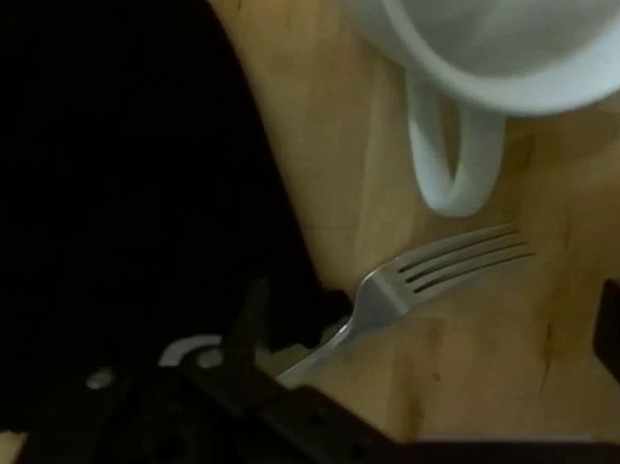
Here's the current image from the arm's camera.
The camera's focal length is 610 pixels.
> please estimate depth for point x=395, y=401
It's roughly 29.2cm from the lens.
> please estimate depth for point x=249, y=351
The camera is 12.4cm from point x=249, y=351.
> In this picture, how far from the camera is point x=431, y=167?
Estimated at 19.7cm.
